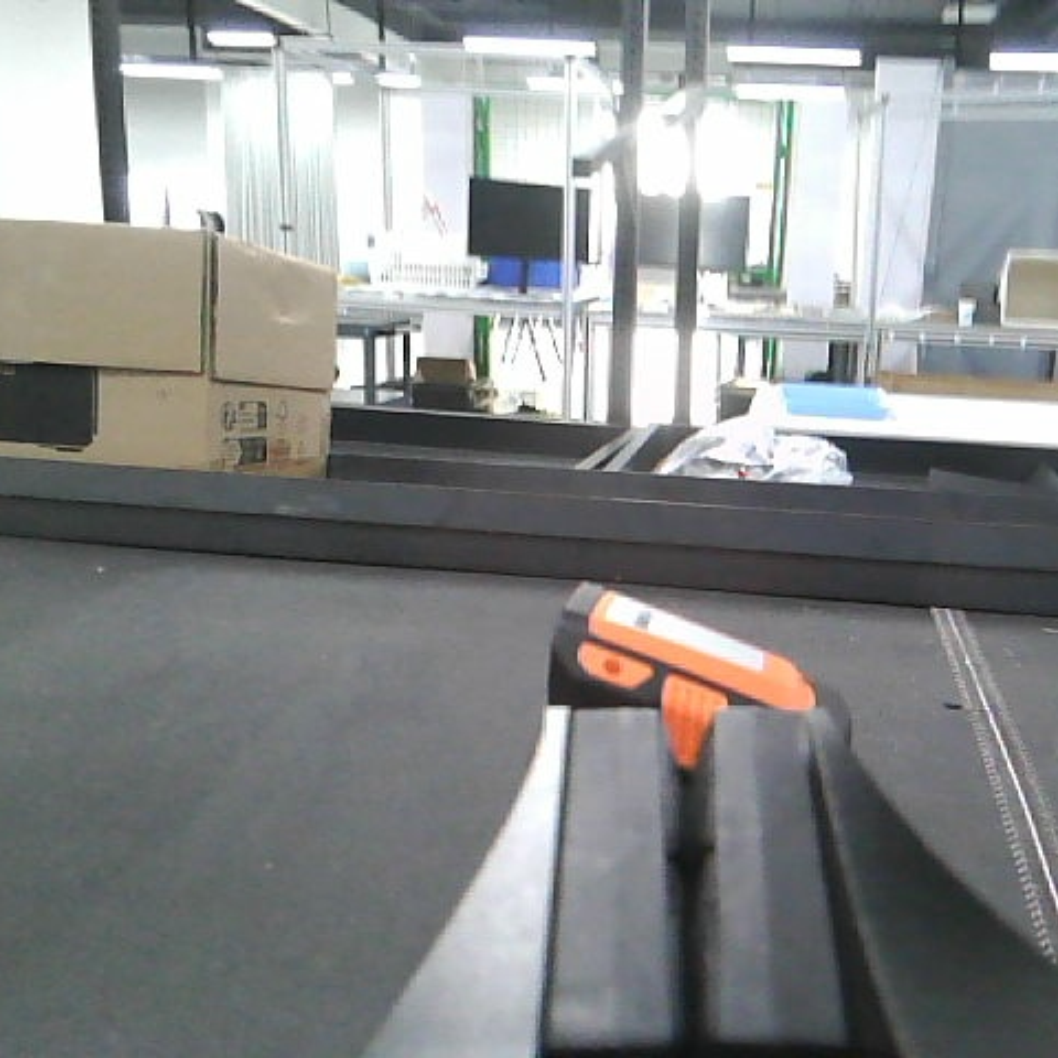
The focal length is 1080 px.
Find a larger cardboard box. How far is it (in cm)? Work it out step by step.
Pixel: (139, 347)
Opposite edges: (147, 466), (161, 231)
Apparent size = √((161 - 147)² + (466 - 231)²) = 235 px
True size ≈ 22.0 cm
Distance = focal length × true size / apparent size = 1080 × 22.0 / 235 = 101.1 cm
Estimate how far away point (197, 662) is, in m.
0.770
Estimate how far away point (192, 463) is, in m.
1.037
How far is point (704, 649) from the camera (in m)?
0.360
